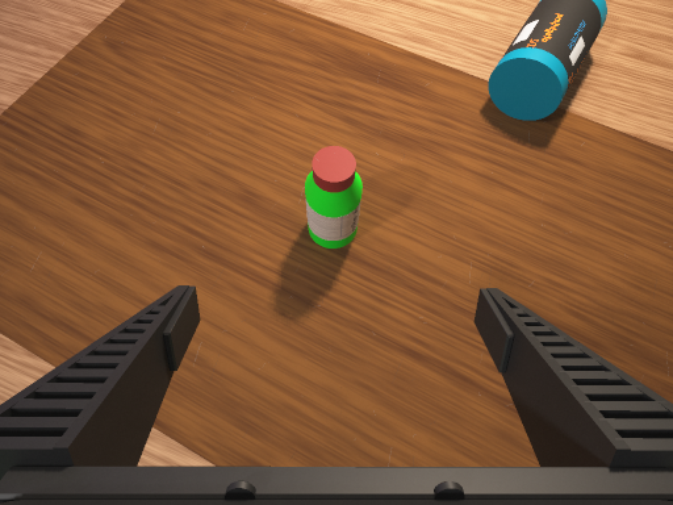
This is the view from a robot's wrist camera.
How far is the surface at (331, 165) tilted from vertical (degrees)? roughly 90°
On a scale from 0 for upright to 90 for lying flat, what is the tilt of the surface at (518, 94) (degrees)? roughly 0°
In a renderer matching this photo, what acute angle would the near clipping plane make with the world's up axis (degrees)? roughly 65°
